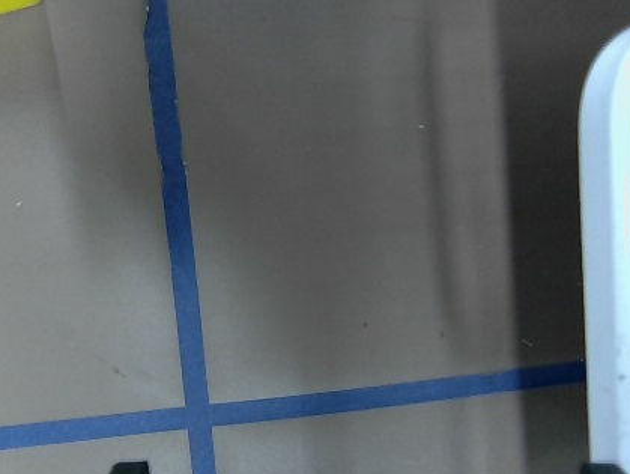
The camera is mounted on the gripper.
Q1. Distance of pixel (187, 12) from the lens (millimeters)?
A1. 275

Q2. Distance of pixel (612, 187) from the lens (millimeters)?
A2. 135

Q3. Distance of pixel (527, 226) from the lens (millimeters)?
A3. 308

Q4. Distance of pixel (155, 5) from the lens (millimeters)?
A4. 273

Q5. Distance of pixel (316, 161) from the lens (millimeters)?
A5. 291

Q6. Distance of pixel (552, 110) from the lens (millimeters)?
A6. 301

